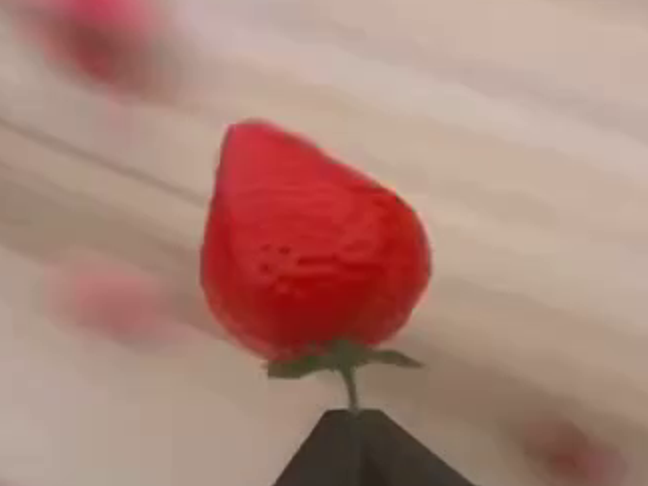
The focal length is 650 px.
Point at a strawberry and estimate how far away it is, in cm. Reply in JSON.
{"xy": [315, 243], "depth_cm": 10.7}
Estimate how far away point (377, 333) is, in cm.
11.4
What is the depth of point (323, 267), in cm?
10.6
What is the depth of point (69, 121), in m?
0.29
